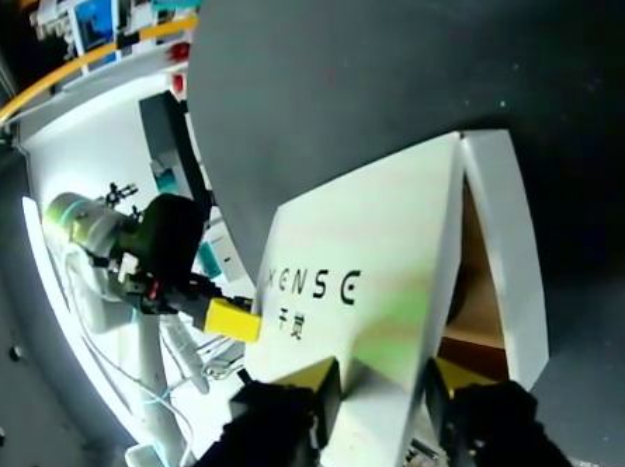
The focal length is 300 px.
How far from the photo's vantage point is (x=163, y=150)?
1.183m

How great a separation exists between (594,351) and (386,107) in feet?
0.639

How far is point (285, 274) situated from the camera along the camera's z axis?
21.9 centimetres

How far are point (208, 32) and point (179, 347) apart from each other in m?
1.511

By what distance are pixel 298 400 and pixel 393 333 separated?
49 mm

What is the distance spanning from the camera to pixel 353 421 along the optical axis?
112 millimetres

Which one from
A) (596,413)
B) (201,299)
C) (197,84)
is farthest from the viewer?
(197,84)

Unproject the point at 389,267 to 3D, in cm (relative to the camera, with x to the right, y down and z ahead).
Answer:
(3.1, 1.4, 11.7)

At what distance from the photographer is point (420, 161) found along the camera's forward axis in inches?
4.30

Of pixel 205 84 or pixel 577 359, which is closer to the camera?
pixel 577 359

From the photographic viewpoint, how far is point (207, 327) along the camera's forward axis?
20.0 centimetres

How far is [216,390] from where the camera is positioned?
9.272 feet

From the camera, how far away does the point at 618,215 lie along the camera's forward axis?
7.2 cm

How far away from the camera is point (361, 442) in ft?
0.340

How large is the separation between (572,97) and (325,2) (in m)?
0.179

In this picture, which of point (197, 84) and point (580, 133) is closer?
point (580, 133)

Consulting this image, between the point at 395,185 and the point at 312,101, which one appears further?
the point at 312,101

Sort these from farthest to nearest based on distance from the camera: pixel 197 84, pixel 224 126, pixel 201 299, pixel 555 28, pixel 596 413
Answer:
pixel 197 84 > pixel 224 126 > pixel 201 299 > pixel 596 413 > pixel 555 28

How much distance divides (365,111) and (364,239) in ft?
0.316

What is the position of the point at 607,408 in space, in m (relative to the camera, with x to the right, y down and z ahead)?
(0.178, 0.114, 0.087)

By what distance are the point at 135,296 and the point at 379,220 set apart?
221 millimetres

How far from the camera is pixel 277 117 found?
0.295 metres

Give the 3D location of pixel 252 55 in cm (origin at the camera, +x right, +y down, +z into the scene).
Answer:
(-8.1, -20.4, 29.3)
